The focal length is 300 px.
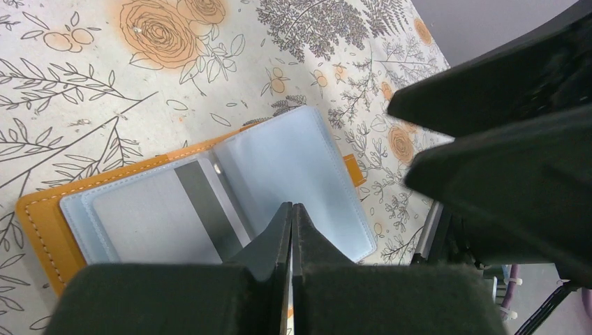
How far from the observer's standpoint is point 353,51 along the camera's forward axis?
28.0cm

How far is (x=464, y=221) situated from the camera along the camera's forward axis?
0.276m

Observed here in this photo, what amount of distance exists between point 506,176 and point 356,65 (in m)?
0.219

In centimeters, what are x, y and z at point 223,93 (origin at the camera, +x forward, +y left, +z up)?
(17.7, 4.4, 4.6)

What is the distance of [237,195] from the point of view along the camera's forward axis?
0.155 m

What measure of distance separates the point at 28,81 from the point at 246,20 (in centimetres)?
13.1

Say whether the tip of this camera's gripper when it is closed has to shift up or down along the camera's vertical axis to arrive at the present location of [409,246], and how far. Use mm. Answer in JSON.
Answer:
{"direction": "down", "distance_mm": 44}

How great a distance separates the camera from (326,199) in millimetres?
172

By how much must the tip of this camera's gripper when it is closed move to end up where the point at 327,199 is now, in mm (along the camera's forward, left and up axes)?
(24, -20, 2)

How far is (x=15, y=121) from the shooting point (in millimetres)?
114

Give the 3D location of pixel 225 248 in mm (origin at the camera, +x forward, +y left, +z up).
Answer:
(143, 34, -37)

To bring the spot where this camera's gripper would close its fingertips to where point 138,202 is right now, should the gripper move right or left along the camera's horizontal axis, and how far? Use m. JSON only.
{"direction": "left", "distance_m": 0.063}

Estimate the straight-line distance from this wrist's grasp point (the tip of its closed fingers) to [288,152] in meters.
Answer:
0.034

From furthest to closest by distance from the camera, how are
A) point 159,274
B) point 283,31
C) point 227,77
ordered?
point 283,31 > point 227,77 > point 159,274

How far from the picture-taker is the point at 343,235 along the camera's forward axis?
173 mm

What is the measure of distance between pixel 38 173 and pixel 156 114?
0.054m

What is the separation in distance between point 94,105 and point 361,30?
254 millimetres

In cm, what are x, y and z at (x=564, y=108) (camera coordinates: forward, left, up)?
(12.9, -11.6, 2.7)

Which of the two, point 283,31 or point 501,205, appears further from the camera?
point 283,31

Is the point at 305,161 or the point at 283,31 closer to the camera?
the point at 305,161

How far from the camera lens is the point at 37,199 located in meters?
0.111

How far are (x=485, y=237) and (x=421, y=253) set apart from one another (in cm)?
6.2

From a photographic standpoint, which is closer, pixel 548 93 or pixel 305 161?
pixel 548 93

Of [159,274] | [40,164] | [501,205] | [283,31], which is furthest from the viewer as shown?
[283,31]

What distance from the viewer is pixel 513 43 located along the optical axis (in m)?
0.126

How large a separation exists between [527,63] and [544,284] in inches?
15.57

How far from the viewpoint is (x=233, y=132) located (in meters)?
0.174
